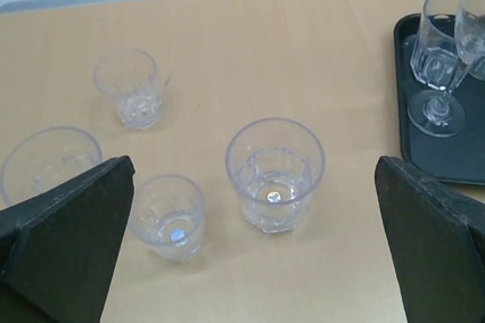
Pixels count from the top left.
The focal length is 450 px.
gripper tip distance to the tumbler at x=274, y=175	12 inches.
